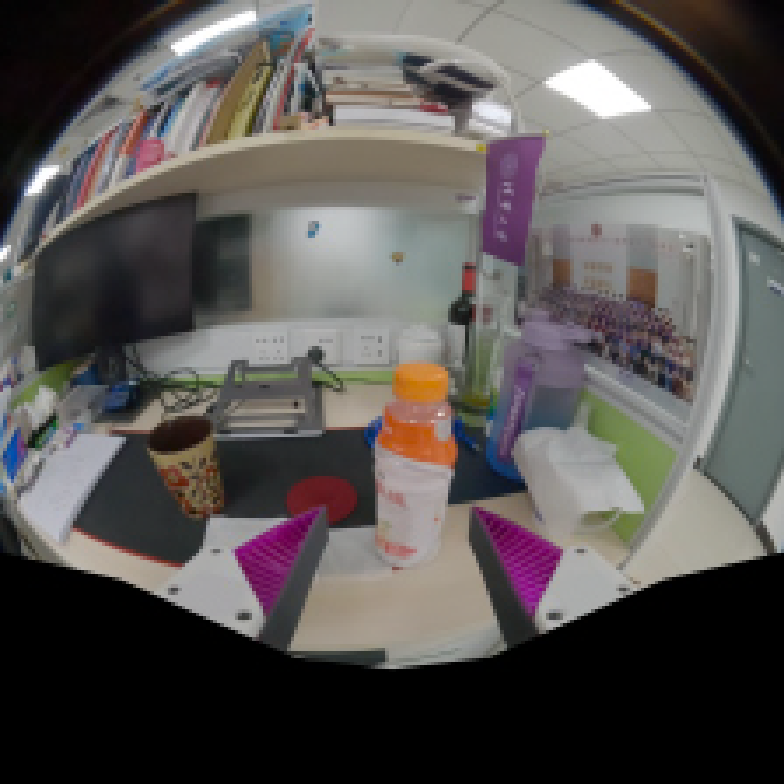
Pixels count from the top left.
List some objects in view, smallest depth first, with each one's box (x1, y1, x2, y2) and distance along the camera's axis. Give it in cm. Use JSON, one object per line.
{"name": "orange-capped plastic bottle", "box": [374, 364, 458, 567], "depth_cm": 21.0}
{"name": "brown patterned cup", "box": [147, 416, 224, 518], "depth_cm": 29.6}
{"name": "purple pennant flag", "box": [483, 136, 546, 266], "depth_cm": 31.3}
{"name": "black desk mat", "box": [74, 430, 522, 564], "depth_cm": 35.1}
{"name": "red round coaster", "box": [287, 476, 357, 525], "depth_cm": 35.6}
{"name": "dark wine bottle", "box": [448, 262, 476, 368], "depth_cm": 63.2}

